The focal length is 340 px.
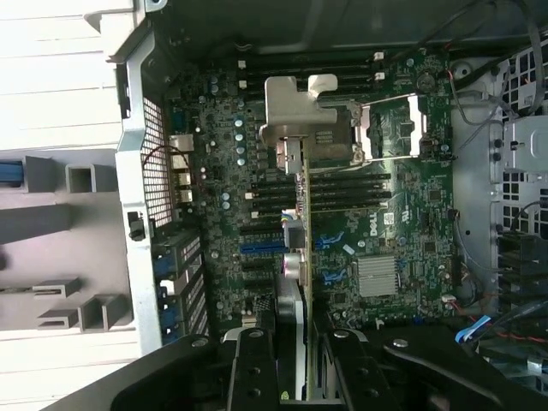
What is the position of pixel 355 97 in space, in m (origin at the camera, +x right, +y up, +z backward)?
(0.090, 0.123, -0.366)

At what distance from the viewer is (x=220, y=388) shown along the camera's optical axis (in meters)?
0.10

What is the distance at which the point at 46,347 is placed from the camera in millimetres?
404

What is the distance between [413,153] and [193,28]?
232mm

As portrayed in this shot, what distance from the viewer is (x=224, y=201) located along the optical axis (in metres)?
0.37

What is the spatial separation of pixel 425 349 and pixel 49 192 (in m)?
0.42

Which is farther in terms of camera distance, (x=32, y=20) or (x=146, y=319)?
(x=32, y=20)

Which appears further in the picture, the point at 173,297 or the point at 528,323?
the point at 528,323

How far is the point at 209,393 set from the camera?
0.10 metres

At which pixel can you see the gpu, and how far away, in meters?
(293, 300), 0.137 meters

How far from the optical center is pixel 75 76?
0.38 meters

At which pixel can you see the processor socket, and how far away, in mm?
(385, 128), 370 mm

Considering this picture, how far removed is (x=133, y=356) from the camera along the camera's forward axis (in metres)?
0.41

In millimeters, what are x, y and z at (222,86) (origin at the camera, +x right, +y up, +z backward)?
(-55, 132, -362)

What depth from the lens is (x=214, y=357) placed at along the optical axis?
0.10 meters

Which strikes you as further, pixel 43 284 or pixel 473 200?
pixel 473 200

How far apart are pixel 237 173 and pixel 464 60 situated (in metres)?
0.29

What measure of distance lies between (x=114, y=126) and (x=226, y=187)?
0.15 meters

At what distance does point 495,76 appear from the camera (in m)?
0.39
